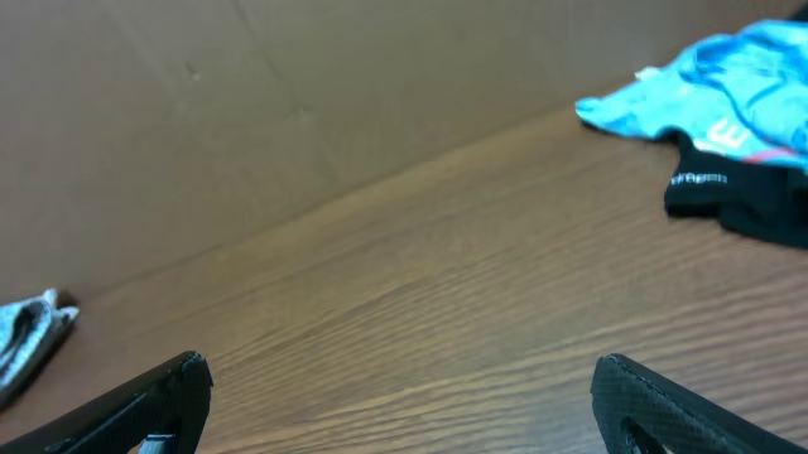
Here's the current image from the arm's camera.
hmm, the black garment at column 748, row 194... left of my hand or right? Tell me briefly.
Right, that's it.
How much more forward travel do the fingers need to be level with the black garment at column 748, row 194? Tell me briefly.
22.1cm ahead.
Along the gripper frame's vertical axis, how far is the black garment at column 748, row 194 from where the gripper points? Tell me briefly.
Move 3.6cm down.
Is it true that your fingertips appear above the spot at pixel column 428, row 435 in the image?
Yes.
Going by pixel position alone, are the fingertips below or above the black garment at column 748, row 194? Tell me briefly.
The fingertips appear below the black garment at column 748, row 194 in the image.
